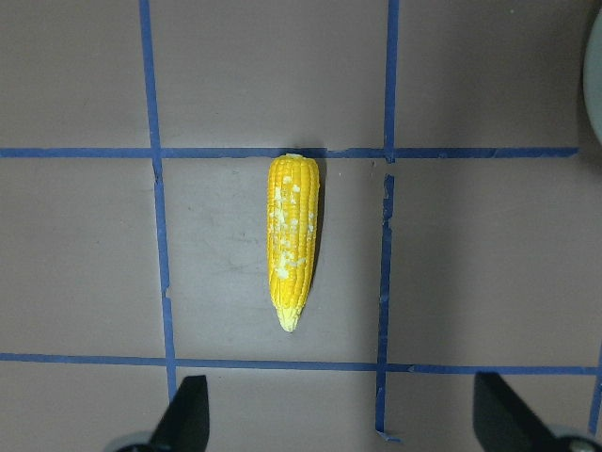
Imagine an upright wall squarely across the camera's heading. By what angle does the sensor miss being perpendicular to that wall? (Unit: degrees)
14°

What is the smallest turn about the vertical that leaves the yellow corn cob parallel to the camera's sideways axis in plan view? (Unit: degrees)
88°

